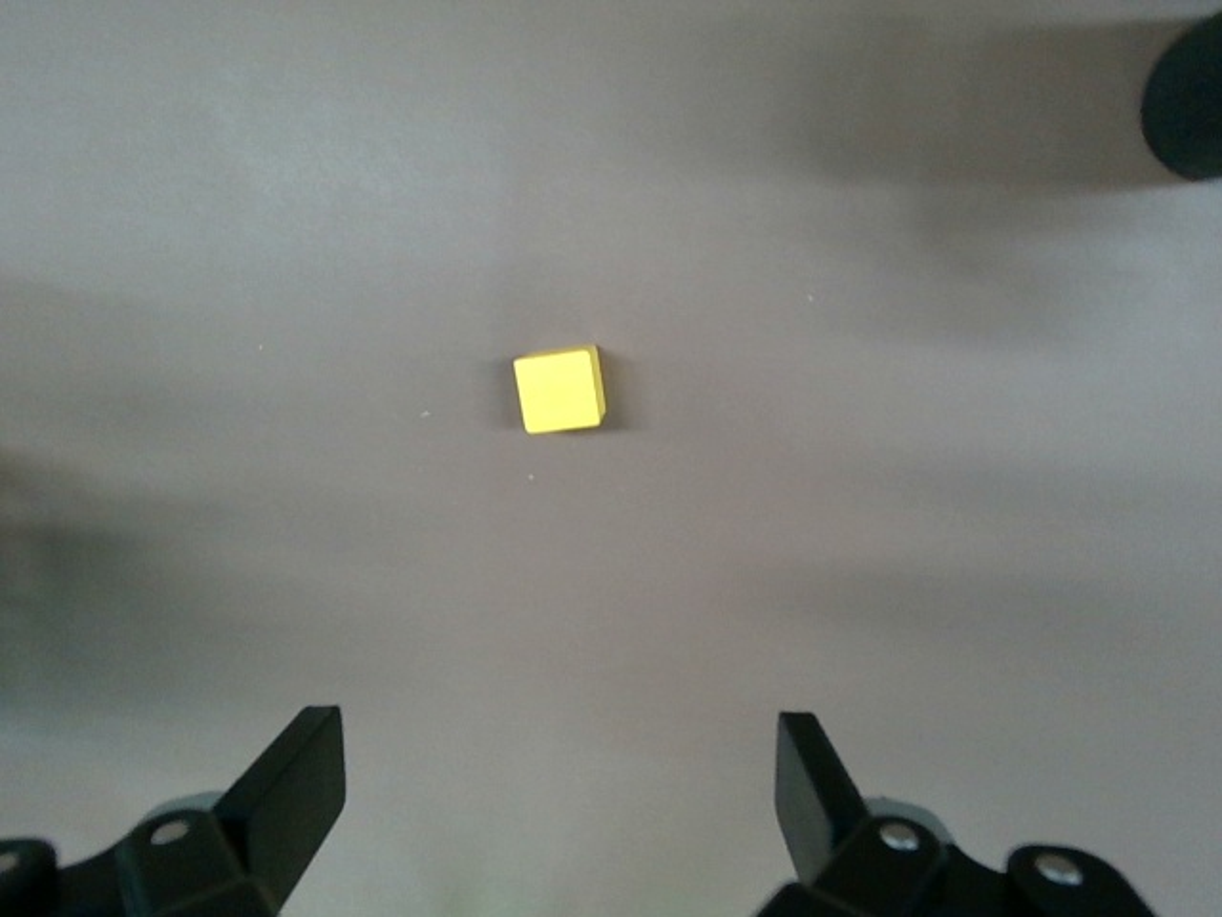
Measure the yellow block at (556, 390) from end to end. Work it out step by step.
Actual size ≈ 5.4 cm
Endpoints: (520, 396), (601, 384)
Size in the image = √((601 − 520)² + (396 − 384)²) = 82 px
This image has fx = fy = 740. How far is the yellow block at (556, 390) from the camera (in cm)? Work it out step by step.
Depth = focal length × actual size / size in the image = 740 × 5.4 / 82 = 48.7 cm
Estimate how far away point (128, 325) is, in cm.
54.4
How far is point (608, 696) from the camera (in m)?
0.58
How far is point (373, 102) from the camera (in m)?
0.49
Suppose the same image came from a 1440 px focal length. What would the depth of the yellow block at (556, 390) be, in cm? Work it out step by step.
Depth = focal length × actual size / size in the image = 1440 × 5.4 / 82 = 94.8 cm
